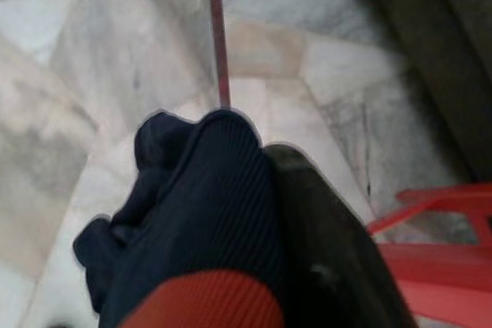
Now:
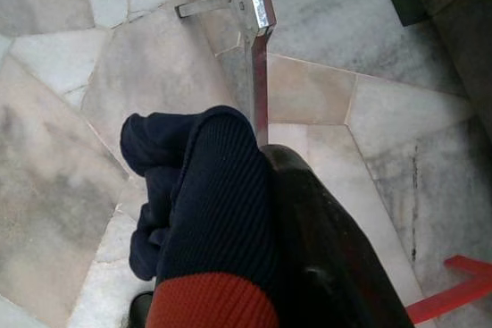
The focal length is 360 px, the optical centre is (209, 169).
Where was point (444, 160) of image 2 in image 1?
[389, 106]
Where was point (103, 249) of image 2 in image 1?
[77, 197]
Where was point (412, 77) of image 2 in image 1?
[356, 35]
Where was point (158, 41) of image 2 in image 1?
[122, 4]
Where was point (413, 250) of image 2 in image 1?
[368, 186]
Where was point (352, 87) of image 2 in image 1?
[303, 44]
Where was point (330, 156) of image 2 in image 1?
[288, 106]
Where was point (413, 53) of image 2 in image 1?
[356, 14]
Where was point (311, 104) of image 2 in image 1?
[267, 59]
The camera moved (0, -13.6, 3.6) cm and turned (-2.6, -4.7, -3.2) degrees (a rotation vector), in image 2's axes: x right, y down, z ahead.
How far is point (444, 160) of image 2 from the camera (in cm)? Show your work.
In image 1: (389, 106)
Lens distortion: small
With the camera's turn undone = (389, 106) rotated by (2.6, 4.7, 3.2) degrees = (433, 97)
Shift in y = 97 - 160 = -63 px
Pixels from centre = 97 - 169 = -72 px
Depth = (focal length * move down - pixels from centre * move ahead) / shift = (360 * (-13.6) - (-72) * 3.6) / (-63) = (-4896 - (-259.2)) / (-63) = -4636.8 / (-63) = 73.6 cm
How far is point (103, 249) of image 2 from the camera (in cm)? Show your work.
In image 1: (77, 197)
Lens distortion: small
With the camera's turn undone = (77, 197) rotated by (2.6, 4.7, 3.2) degrees = (109, 174)
Shift in y = 174 - 249 = -75 px
Pixels from centre = 174 - 169 = 5 px
Depth = (focal length * move down - pixels from centre * move ahead) / shift = (360 * (-13.6) - 5 * 3.6) / (-75) = (-4896 - 18) / (-75) = -4914 / (-75) = 65.5 cm
